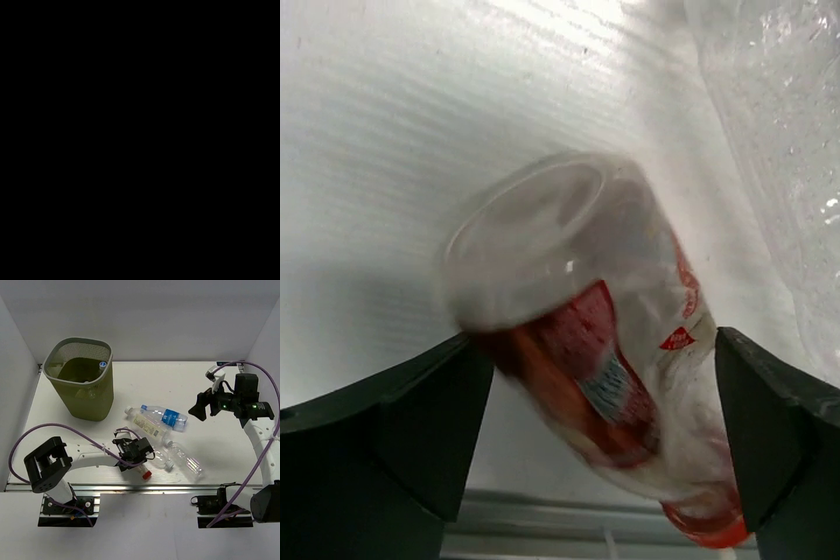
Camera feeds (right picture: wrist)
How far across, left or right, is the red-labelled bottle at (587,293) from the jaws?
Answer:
left 0.3 cm
